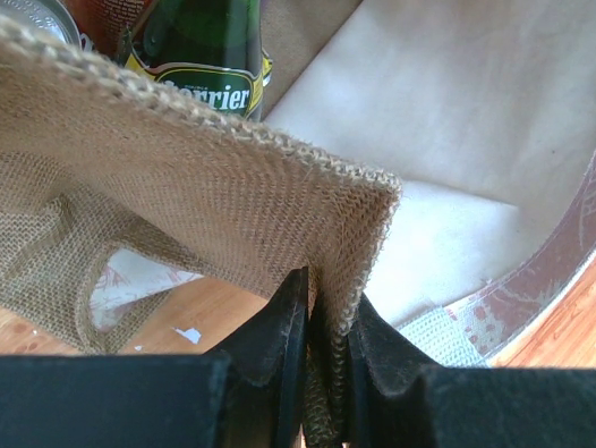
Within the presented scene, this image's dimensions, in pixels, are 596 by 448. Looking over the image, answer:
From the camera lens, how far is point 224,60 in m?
0.152

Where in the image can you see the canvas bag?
(186, 182)

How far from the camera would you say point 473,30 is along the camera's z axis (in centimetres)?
24.5

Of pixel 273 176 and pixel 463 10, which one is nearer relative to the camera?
pixel 273 176

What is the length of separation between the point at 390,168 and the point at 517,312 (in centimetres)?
12.4

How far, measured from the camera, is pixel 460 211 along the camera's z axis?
0.218 m

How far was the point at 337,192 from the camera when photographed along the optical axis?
9.7 centimetres

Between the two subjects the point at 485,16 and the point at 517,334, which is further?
the point at 485,16

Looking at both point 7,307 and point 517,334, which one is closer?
point 517,334

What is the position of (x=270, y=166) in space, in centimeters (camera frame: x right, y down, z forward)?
(-0.6, -1.3, 9.8)

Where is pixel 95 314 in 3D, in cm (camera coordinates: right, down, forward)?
(-10.4, 4.7, 23.3)

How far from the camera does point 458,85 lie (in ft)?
0.830

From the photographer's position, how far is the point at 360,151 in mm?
283

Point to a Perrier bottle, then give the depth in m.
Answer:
(203, 34), 0.145 m

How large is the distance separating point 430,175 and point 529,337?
174 millimetres

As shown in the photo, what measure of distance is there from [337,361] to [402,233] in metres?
0.123

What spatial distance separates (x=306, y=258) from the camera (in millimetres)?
131

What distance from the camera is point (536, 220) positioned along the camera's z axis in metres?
0.202
